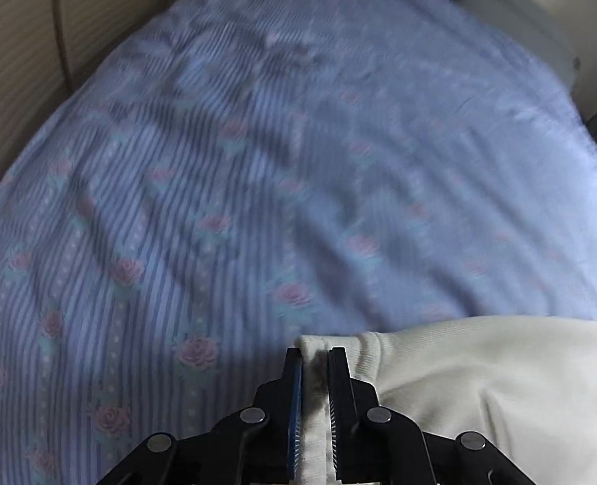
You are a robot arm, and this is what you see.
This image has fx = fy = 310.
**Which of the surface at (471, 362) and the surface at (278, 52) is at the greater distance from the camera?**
the surface at (278, 52)

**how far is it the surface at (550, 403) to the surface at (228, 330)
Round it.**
27 cm

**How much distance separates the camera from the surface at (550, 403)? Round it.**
17 cm

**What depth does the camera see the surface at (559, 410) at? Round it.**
17 cm

